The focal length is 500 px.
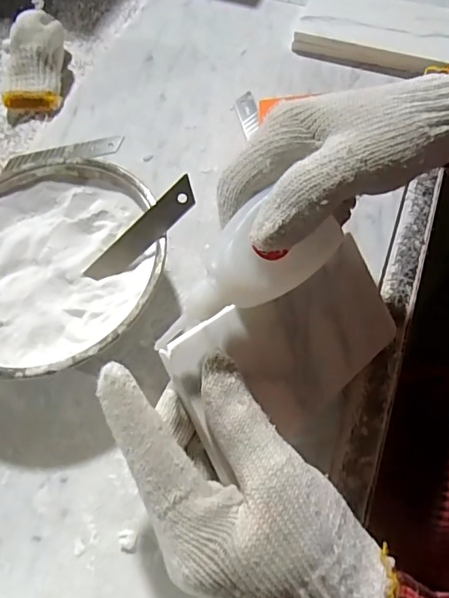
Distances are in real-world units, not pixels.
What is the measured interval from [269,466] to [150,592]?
0.11 m

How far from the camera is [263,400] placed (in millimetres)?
274

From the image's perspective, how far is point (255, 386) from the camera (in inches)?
10.70

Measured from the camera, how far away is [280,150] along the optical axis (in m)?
0.23

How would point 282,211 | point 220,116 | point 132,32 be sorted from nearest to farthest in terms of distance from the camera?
point 282,211 → point 220,116 → point 132,32

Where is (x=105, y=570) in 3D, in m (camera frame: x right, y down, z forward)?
(-0.062, 0.136, 0.295)

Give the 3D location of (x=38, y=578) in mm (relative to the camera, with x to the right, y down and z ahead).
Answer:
(-97, 140, 297)

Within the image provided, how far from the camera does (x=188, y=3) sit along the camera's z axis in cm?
48.6

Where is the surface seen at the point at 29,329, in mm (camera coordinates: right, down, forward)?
(-113, 14, 303)

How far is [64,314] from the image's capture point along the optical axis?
30.9cm

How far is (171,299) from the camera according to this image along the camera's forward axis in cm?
35.2

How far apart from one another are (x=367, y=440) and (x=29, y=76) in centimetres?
40.0

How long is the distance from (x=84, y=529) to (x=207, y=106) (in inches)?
12.77

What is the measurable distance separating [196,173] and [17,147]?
0.17 m

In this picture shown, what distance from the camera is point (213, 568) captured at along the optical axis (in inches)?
8.89

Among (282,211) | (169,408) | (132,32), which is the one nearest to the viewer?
(282,211)

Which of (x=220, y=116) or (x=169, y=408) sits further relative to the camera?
(x=220, y=116)

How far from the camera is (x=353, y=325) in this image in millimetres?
315

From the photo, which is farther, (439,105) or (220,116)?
(220,116)

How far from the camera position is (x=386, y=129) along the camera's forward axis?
0.21 meters

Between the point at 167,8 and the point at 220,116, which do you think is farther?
the point at 167,8

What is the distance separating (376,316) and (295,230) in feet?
0.46

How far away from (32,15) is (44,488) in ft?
1.26
